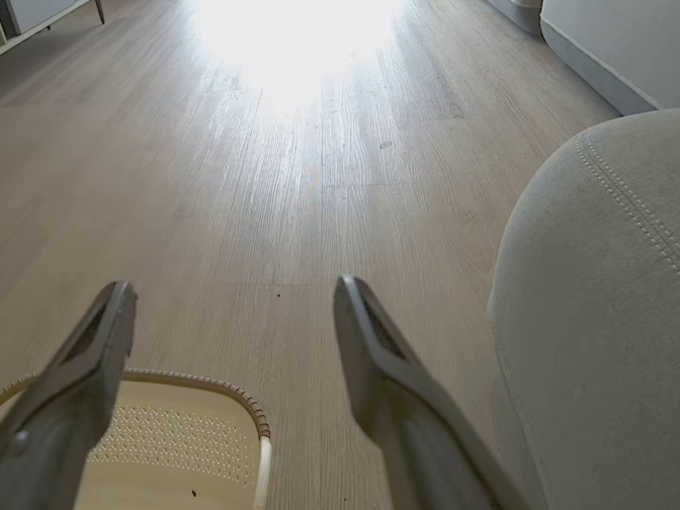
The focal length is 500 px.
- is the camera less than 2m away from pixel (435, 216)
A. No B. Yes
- B
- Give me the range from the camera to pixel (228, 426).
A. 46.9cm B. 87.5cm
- A
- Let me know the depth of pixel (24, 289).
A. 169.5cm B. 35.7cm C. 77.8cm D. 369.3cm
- C
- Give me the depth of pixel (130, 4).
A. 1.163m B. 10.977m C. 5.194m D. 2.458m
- D
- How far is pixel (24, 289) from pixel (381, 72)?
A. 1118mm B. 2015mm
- A
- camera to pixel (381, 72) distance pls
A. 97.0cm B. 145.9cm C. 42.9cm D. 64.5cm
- B
